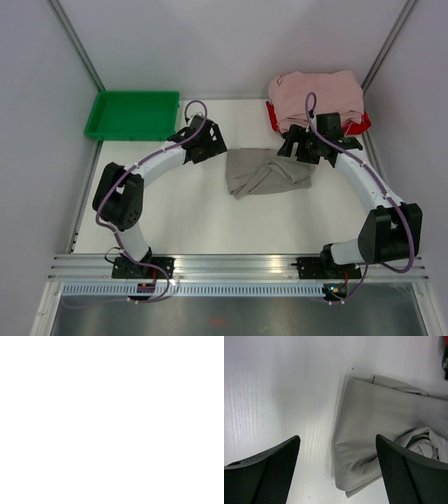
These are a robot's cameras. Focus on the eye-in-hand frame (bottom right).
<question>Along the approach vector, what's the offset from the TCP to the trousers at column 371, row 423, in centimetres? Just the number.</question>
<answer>8.0</answer>
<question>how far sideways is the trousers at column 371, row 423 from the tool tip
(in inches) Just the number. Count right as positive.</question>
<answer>2.6</answer>
